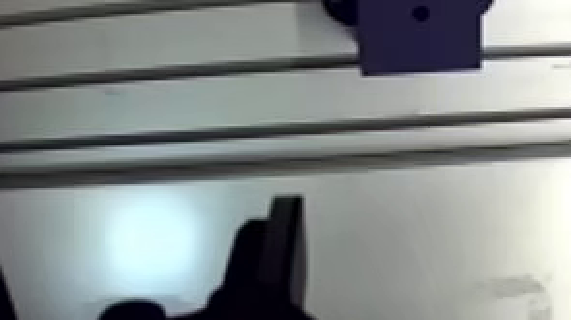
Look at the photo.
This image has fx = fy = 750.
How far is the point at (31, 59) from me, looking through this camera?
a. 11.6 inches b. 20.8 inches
b
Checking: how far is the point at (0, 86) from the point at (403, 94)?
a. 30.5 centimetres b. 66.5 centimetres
a
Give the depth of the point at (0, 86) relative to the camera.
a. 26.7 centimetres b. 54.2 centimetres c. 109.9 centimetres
b
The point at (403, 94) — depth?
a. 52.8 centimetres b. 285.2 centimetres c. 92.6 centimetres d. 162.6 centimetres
a
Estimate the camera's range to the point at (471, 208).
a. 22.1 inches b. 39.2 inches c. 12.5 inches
a
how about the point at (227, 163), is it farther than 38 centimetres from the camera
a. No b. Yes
b
